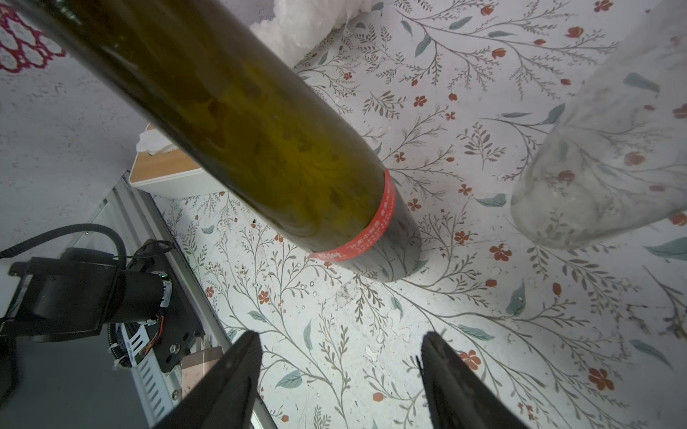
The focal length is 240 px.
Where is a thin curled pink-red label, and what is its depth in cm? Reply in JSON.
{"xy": [368, 237], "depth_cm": 14.7}
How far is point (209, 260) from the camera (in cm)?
36.4
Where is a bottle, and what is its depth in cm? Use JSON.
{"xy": [175, 52], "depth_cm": 7.6}
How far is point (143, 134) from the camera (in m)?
0.40
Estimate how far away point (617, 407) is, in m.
0.18
